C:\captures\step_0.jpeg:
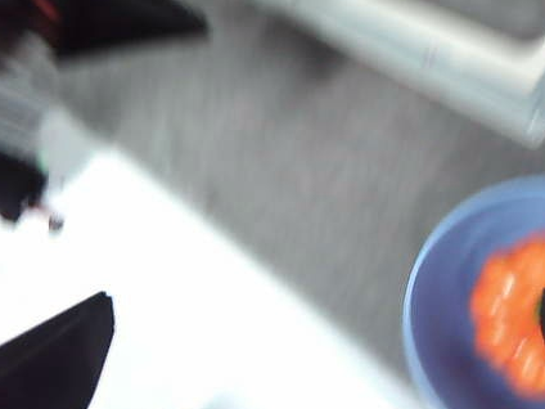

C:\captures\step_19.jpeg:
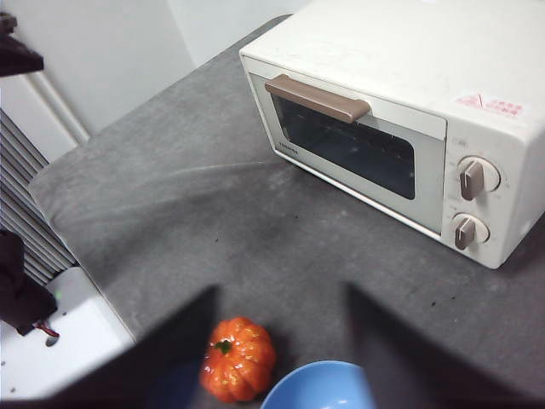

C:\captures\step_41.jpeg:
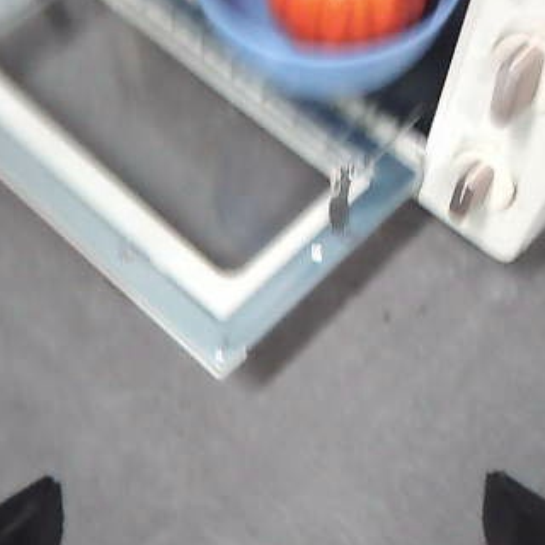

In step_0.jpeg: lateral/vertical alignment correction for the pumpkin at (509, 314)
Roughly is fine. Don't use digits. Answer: Eighty-five millimetres to the right / ninety millimetres down.
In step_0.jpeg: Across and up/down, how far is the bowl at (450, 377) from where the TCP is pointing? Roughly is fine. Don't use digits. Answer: Sixty-two millimetres to the right / one hundred thirty-one millimetres down.
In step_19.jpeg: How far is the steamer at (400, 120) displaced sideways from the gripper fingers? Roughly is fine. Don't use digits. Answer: One hundred twelve millimetres to the right.
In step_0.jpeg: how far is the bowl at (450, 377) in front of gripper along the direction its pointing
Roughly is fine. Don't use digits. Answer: One hundred thirty millimetres.
